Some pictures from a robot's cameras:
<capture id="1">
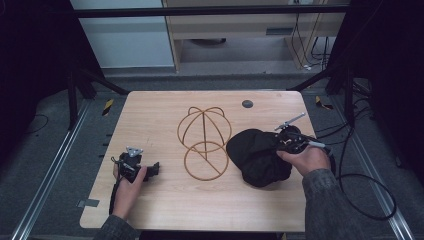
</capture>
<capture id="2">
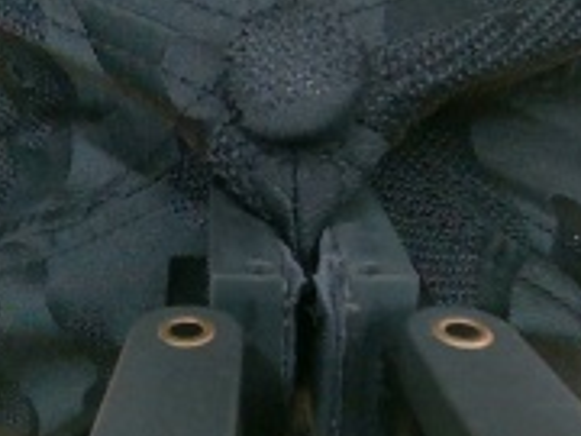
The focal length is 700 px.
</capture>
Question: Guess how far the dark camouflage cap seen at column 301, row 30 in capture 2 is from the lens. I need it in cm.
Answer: 8.7 centimetres

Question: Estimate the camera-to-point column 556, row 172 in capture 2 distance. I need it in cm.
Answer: 10.7 centimetres

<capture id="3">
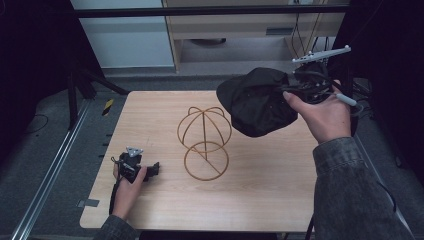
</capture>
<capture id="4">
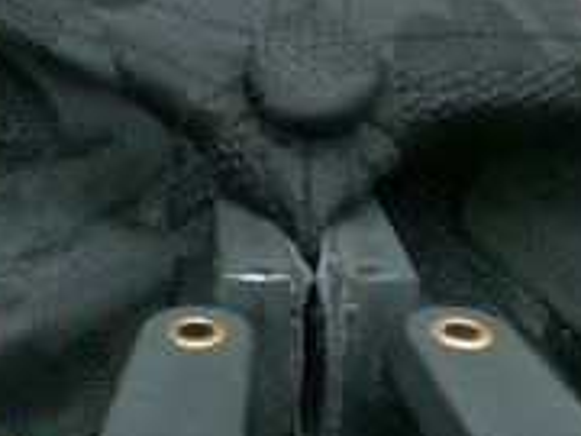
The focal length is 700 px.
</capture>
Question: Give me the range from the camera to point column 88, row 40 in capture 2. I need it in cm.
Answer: 8.8 centimetres

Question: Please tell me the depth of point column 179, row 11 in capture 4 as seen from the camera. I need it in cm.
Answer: 9.9 centimetres

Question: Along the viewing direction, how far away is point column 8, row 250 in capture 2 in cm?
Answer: 9.9 centimetres

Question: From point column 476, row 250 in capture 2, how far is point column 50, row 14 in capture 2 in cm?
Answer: 6.7 centimetres

